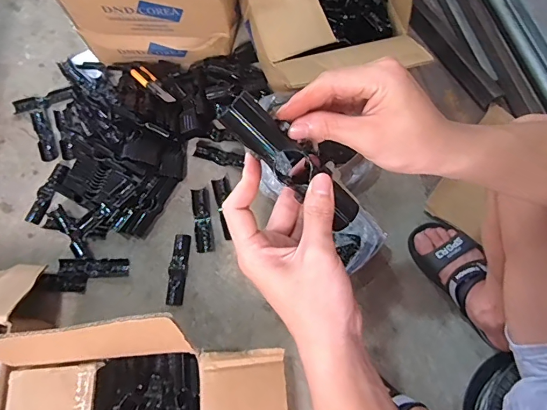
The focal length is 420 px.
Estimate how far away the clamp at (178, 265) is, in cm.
80.5
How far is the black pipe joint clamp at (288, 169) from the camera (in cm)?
33.5
